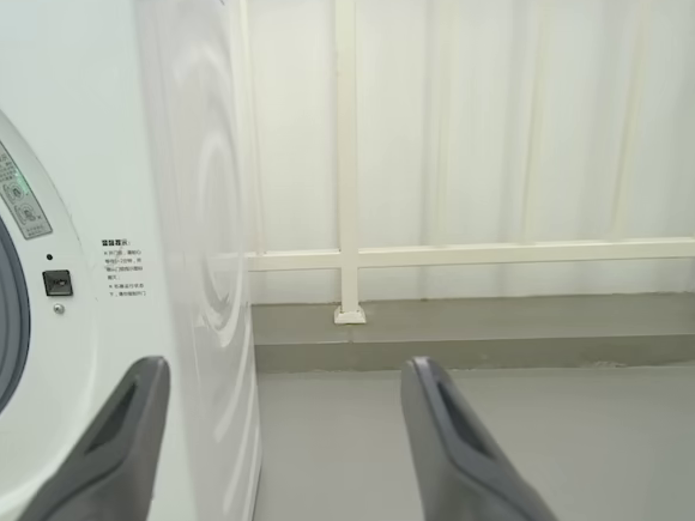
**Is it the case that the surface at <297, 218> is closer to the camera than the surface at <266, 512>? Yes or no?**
no

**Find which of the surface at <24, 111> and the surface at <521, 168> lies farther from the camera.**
the surface at <521, 168>

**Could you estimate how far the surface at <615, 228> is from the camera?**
about 1.3 metres

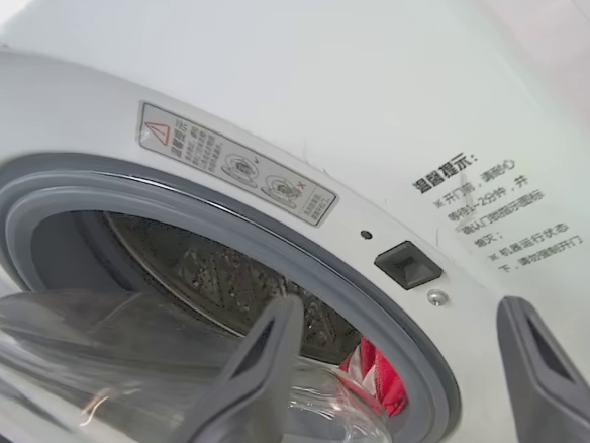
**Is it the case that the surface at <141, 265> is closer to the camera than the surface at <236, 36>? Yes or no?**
no

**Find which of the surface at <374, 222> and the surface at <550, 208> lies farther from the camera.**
the surface at <374, 222>

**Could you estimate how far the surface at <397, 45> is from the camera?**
about 0.1 metres

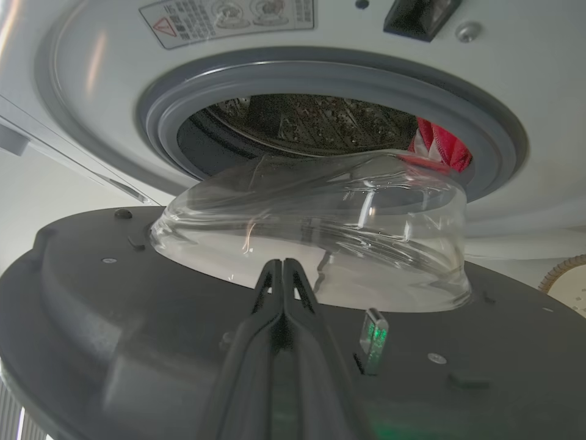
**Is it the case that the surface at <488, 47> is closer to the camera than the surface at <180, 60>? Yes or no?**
yes

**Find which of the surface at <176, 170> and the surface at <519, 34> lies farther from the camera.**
the surface at <176, 170>

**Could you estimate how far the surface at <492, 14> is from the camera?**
about 0.1 metres

